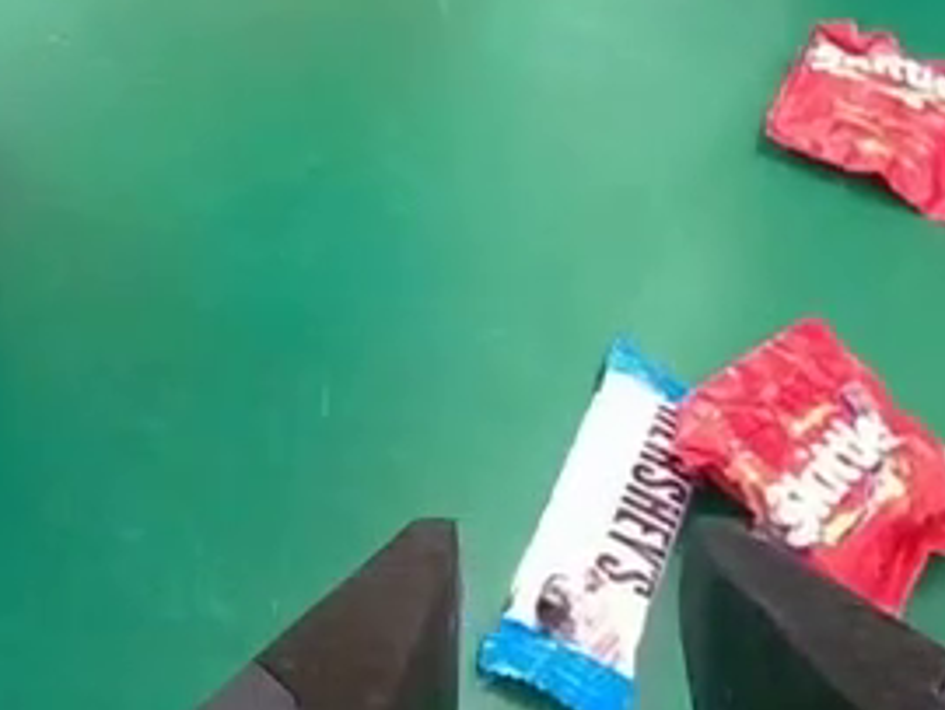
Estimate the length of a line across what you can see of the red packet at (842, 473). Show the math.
Actual size ≈ 6.4 cm
Opposite edges: (725, 370), (932, 553)
Apparent size = √((932 − 725)² + (553 − 370)²) = 276 px
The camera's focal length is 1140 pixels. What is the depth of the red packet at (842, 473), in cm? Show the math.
Depth = focal length × actual size / apparent size = 1140 × 6.4 / 276 = 26.4 cm
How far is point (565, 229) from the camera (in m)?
0.314
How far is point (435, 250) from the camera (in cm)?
30.0
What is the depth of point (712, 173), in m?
0.340
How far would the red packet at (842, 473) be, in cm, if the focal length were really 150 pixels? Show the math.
Depth = focal length × actual size / apparent size = 150 × 6.4 / 276 = 3.5 cm
